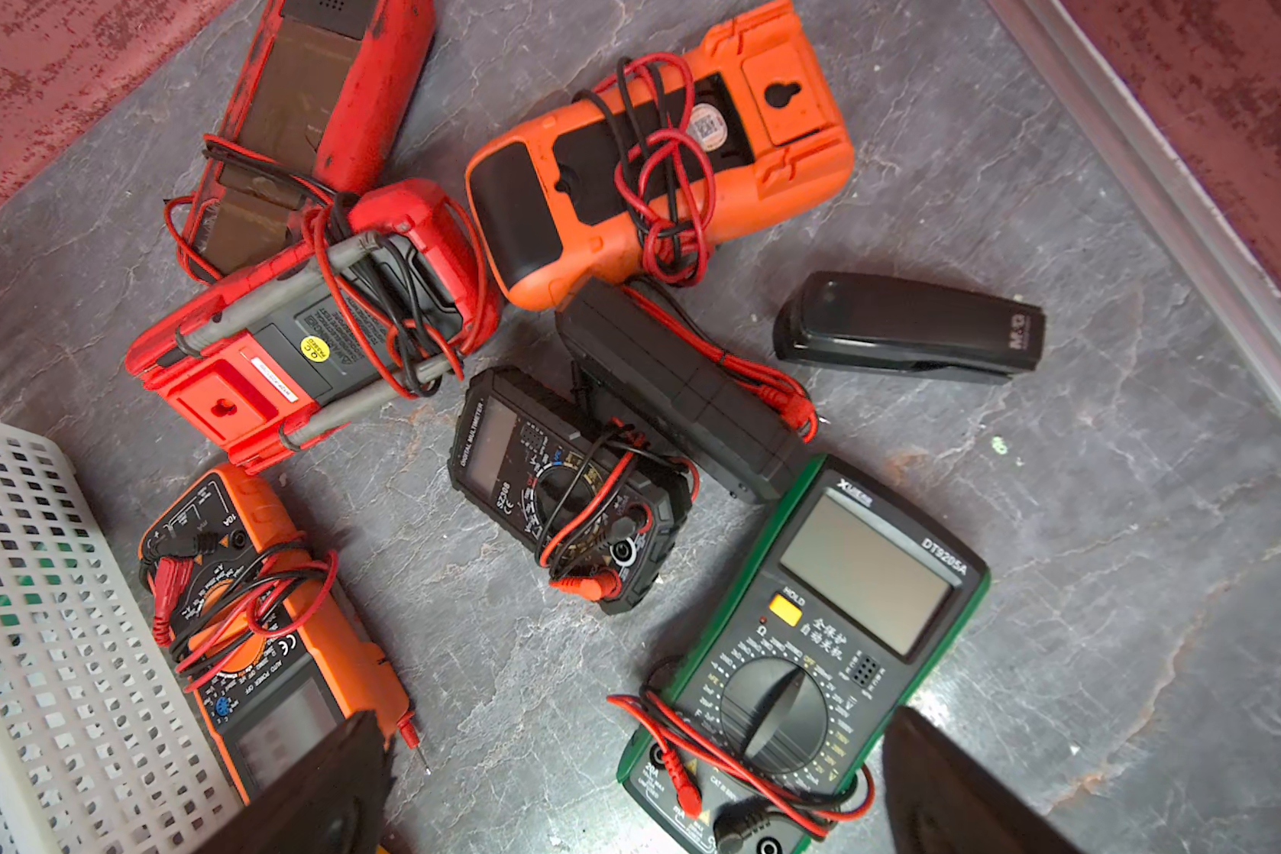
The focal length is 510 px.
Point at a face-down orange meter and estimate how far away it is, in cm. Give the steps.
Position in the image: (733, 157)
Opposite edges: (486, 243), (833, 98)
Apparent size = √((833 - 486)² + (243 - 98)²) = 376 px
Physical size ≈ 16.6 cm
Depth = focal length × physical size / apparent size = 510 × 16.6 / 376 = 22.5 cm
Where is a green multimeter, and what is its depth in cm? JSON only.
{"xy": [855, 596], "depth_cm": 22.1}
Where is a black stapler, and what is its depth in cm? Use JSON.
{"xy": [871, 322], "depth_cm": 20.9}
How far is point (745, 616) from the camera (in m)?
0.226
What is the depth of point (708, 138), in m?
0.227
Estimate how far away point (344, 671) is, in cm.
25.8
